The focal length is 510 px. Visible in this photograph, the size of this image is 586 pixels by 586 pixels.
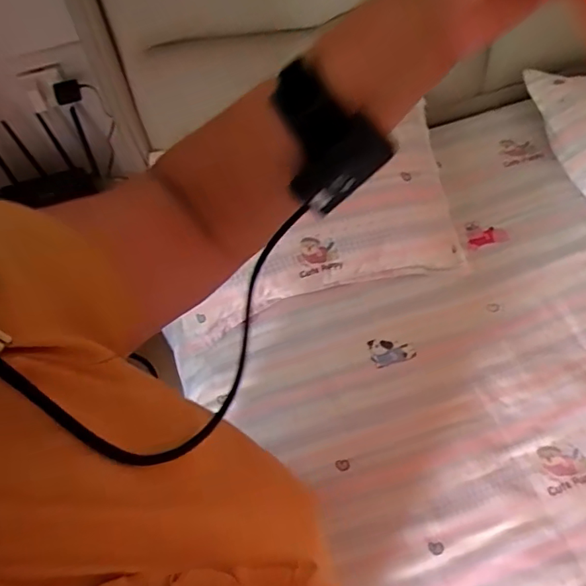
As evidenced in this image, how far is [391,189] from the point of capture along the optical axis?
110.2cm

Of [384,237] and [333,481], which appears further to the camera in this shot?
[384,237]

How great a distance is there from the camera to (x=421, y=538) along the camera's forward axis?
2.955 ft

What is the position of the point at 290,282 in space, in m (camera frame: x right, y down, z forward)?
(-0.006, -0.024, 1.098)

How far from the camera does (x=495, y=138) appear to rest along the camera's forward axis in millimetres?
1348

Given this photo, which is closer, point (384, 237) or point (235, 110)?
point (235, 110)

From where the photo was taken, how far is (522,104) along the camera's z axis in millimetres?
1394

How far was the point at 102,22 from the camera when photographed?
1.14 meters

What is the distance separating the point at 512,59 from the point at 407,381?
823 mm

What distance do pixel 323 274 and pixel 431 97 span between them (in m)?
0.56

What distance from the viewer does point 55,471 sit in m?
0.20

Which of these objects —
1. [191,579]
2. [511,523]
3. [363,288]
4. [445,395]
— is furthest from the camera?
[363,288]

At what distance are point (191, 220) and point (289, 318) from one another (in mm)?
764

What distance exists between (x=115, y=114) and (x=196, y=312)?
622mm

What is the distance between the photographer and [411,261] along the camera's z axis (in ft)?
3.75

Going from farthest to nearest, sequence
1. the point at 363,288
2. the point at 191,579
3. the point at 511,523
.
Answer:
the point at 363,288
the point at 511,523
the point at 191,579

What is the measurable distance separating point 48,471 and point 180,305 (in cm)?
21.0

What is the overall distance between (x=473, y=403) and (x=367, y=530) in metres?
0.32

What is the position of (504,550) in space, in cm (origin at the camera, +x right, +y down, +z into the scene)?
(36.7, 44.8, 88.2)

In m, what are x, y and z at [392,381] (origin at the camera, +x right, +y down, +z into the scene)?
(0.207, 0.183, 1.055)

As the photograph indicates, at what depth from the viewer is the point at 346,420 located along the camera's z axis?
1.02 metres

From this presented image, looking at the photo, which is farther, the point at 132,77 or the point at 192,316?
the point at 132,77

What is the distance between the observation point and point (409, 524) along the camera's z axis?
0.91m
